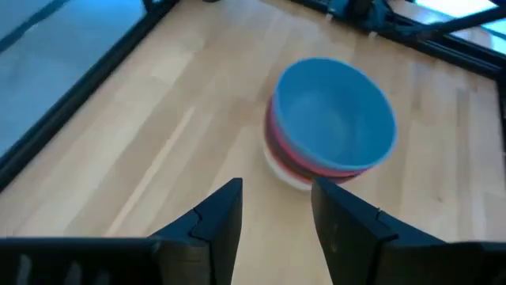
Looking at the blue bowl, how wide is it, in centimetres? Just the number. 15.4
